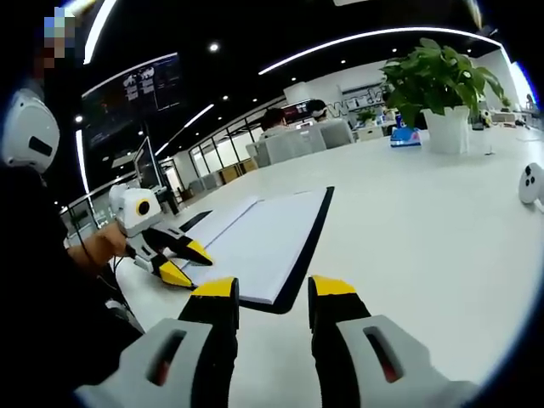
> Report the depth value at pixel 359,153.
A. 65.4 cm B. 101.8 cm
A. 65.4 cm
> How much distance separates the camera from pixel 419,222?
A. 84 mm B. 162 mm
B. 162 mm
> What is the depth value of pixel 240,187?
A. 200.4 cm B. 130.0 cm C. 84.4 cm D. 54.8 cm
C. 84.4 cm
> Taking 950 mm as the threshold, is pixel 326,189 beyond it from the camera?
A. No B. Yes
A. No
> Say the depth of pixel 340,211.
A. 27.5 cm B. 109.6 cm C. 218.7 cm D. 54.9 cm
A. 27.5 cm
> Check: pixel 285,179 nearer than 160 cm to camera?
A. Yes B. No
A. Yes
